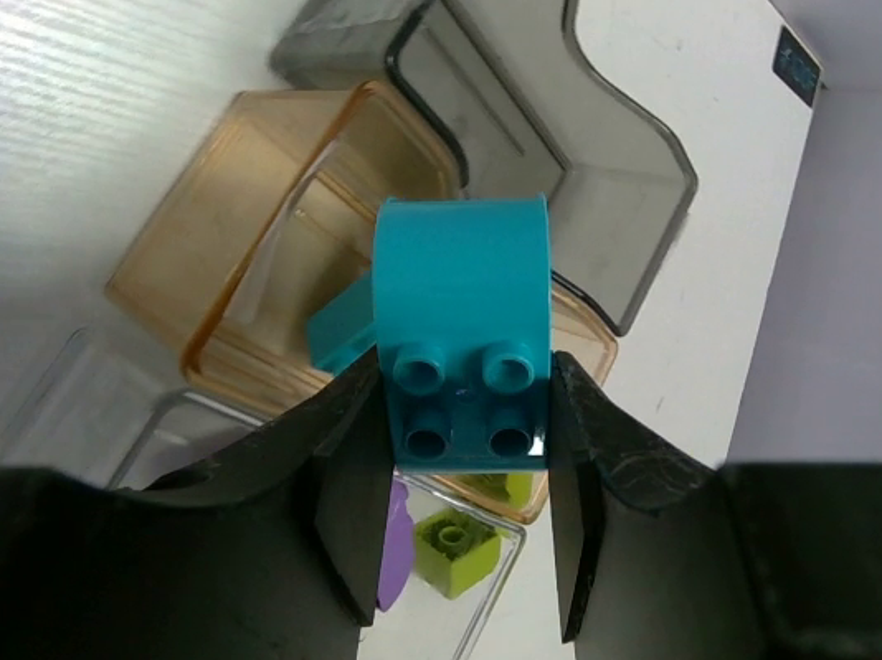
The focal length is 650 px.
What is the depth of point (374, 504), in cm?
11.4
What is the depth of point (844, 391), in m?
0.59
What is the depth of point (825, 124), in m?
0.61
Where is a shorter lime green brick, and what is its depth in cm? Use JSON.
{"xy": [459, 548], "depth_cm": 28.4}
